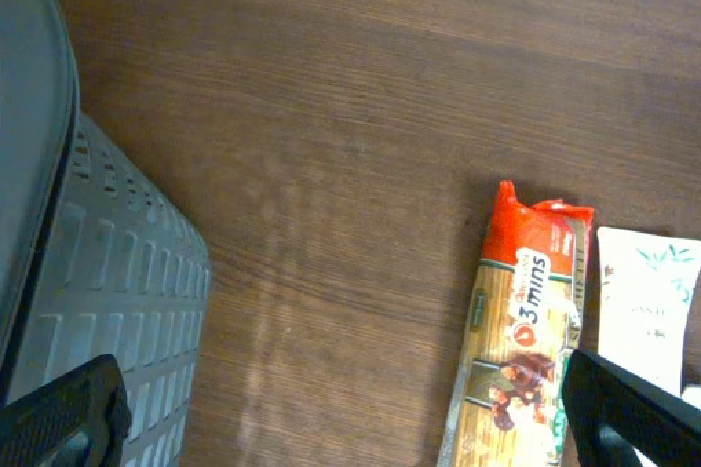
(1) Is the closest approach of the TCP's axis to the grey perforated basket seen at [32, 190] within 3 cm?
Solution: no
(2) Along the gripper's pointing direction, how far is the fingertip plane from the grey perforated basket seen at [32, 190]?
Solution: 1.3 cm
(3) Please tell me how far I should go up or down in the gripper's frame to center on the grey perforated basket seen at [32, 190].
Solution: up by 3.8 cm
